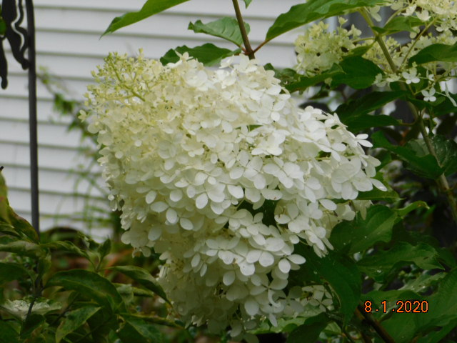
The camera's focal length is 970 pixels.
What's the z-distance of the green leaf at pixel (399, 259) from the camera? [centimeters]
83.9 cm
